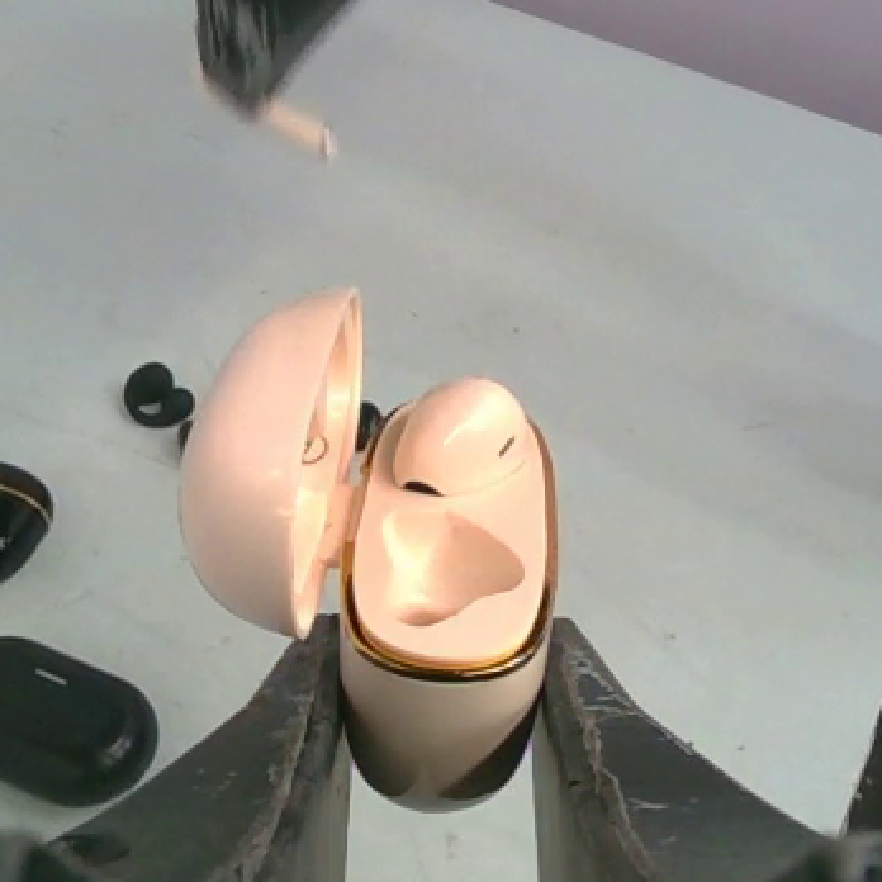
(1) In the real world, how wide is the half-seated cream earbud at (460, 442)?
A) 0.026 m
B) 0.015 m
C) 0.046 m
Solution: B
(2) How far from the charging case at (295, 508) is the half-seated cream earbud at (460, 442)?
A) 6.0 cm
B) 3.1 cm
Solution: B
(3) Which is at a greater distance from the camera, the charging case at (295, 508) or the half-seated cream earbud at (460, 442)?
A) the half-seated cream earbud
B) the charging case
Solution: A
